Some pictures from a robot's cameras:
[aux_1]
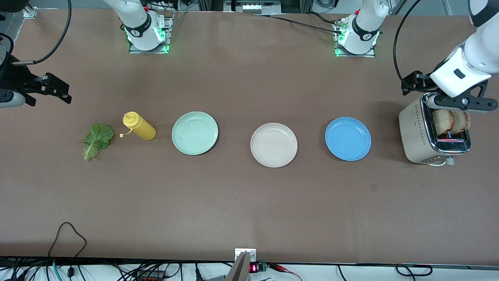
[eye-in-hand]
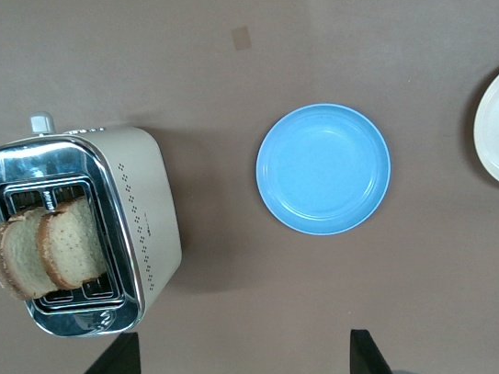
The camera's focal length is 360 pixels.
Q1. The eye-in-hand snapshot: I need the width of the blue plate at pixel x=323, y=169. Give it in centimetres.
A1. 20.0 cm

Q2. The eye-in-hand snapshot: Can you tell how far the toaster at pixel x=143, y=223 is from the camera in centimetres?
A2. 44.9 cm

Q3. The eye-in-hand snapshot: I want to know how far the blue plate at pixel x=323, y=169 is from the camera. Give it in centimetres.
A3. 54.3 cm

